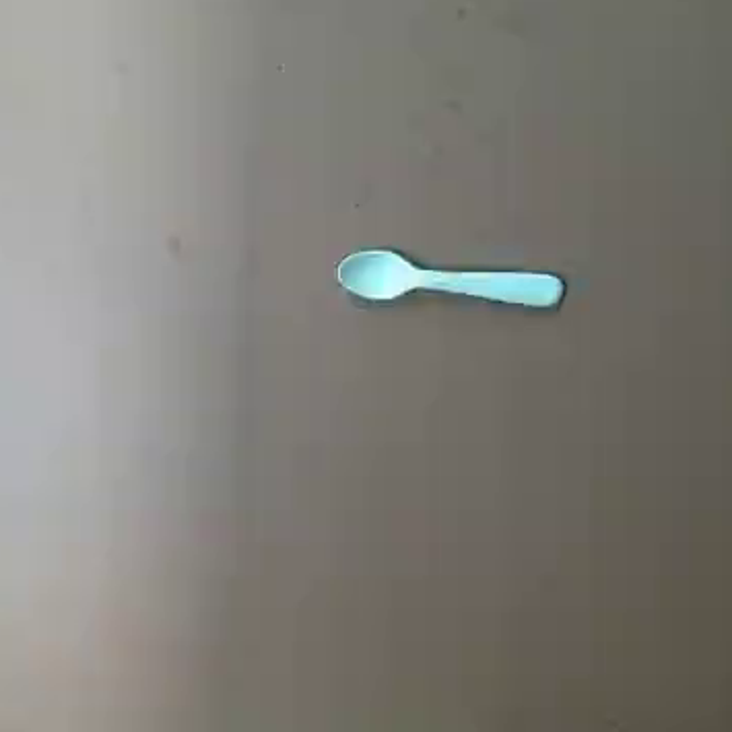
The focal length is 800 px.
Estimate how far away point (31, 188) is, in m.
0.559
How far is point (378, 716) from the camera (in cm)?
66.8
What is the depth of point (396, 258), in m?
0.564
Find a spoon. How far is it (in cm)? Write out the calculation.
Position in the image: (378, 275)
Endpoints: (338, 273), (561, 284)
Apparent size = √((561 − 338)² + (284 − 273)²) = 223 px
True size ≈ 15.8 cm
Depth = focal length × true size / apparent size = 800 × 15.8 / 223 = 56.7 cm
